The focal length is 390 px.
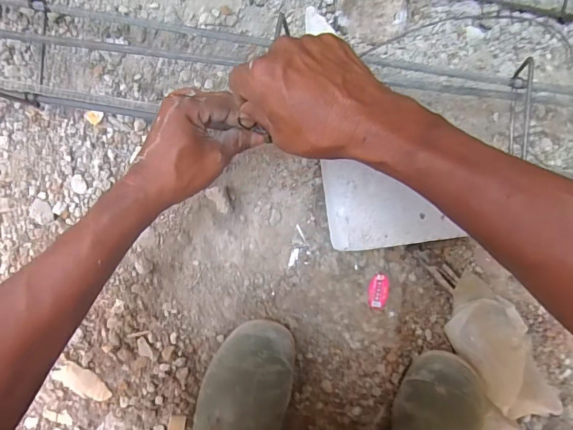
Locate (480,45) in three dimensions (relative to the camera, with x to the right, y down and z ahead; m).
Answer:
(0.263, -0.230, 0.536)

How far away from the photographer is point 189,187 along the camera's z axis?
337mm

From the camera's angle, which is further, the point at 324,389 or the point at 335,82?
the point at 324,389

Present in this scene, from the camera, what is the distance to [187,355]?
505 millimetres

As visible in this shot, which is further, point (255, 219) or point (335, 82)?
point (255, 219)

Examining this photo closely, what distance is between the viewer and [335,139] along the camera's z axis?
265 mm

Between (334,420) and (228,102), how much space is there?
1.399ft

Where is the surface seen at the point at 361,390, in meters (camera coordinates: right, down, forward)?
(0.100, 0.233, 0.527)

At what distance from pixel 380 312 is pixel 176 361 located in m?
0.27

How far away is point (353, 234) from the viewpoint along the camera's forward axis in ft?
1.49

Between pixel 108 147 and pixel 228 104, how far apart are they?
22.5 centimetres

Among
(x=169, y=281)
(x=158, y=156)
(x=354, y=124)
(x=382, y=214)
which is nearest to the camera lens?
(x=354, y=124)

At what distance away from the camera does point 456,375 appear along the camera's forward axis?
0.47 metres

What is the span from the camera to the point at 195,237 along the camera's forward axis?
1.680ft

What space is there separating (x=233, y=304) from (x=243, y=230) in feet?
0.32

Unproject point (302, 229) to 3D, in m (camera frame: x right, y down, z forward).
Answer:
(0.020, 0.018, 0.513)

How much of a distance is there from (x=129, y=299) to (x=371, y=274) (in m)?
0.31

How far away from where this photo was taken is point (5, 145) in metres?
0.49

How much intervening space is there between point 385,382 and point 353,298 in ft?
0.39

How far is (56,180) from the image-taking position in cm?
49.0

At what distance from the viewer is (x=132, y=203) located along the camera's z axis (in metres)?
0.31

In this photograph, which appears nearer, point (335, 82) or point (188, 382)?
point (335, 82)

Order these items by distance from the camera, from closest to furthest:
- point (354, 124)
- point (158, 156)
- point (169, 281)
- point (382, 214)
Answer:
point (354, 124)
point (158, 156)
point (382, 214)
point (169, 281)
